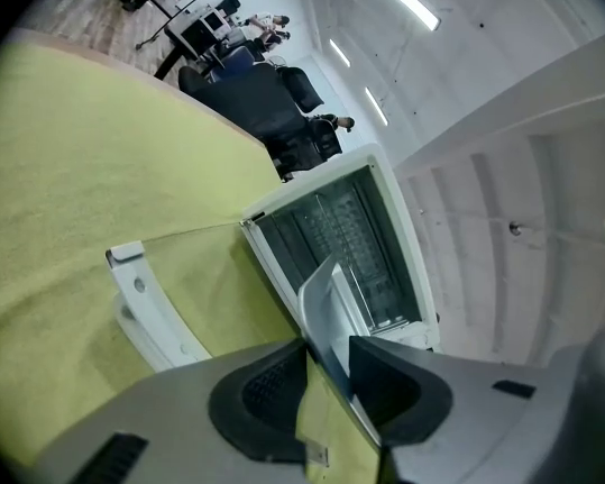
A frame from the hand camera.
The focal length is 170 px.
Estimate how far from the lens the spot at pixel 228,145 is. 393 millimetres
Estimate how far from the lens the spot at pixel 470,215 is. 2651 millimetres
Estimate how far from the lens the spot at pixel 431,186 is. 3608 millimetres
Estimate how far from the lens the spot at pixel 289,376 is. 72 millimetres
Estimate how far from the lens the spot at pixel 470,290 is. 3196 millimetres
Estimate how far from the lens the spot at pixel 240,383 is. 48 millimetres
